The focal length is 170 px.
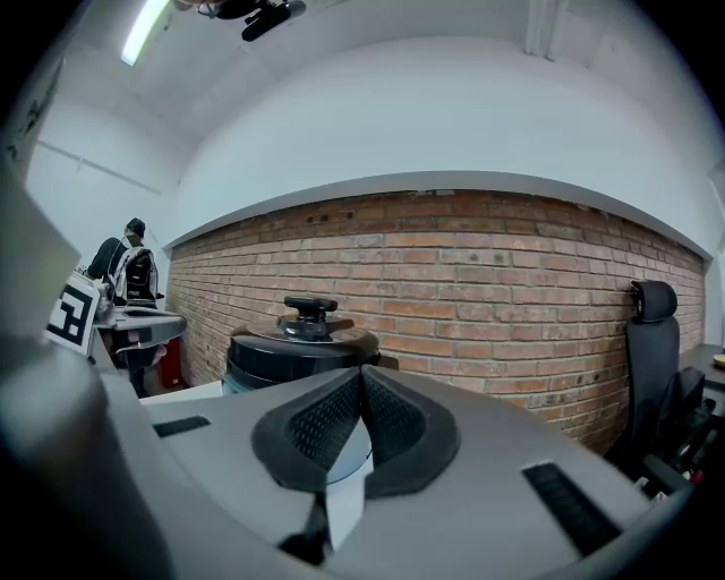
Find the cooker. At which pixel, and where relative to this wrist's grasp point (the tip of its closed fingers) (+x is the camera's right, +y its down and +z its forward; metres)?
(297, 347), offset (-0.069, 0.022, 0.085)

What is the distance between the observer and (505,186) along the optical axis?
0.410 m

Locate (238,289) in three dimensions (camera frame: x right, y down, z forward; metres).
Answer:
(-0.679, 0.028, 0.833)

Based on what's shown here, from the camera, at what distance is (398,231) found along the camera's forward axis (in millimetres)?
580

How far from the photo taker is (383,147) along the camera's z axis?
18.89 inches

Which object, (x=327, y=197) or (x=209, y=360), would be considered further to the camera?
(x=209, y=360)

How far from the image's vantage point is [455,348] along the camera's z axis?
472 mm

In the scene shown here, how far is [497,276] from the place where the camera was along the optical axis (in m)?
0.455

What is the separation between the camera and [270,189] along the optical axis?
2.087 ft

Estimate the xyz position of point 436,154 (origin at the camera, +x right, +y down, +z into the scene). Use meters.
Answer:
(0.227, -0.391, 0.421)

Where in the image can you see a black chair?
(655, 374)

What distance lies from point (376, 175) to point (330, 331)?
47.8 cm

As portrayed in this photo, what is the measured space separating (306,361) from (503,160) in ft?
2.242

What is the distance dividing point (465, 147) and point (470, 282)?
1.379 ft

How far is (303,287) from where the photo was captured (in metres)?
0.681

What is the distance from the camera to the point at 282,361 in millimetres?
172

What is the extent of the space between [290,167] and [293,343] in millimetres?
734

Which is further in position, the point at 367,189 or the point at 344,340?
the point at 367,189
